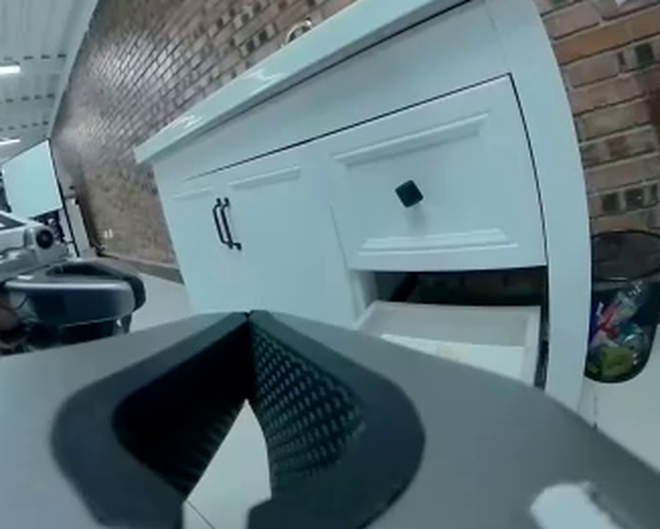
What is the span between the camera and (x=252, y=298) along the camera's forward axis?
0.755 meters

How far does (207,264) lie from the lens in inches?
32.41

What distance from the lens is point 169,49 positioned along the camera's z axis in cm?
121.1

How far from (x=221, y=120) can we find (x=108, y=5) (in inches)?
94.33

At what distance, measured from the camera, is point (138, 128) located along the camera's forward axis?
5.632 ft

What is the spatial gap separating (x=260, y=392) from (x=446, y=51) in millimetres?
380

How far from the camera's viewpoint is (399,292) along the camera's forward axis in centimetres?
65.2

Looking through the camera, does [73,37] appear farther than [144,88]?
Yes

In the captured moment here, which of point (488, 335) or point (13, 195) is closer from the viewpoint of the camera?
point (488, 335)

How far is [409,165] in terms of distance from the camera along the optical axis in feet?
1.302

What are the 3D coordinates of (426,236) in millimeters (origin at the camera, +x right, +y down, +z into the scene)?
(132, -35, 432)

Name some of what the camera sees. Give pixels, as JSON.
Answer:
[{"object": "bin", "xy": [624, 296]}]

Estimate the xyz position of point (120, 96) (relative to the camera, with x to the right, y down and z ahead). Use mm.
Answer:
(-1600, -1234, 1733)

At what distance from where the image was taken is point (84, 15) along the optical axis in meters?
1.592

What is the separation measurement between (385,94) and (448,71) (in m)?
0.087

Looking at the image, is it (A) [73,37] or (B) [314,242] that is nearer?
(B) [314,242]

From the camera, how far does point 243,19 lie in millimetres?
899

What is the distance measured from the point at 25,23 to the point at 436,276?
399.1 cm
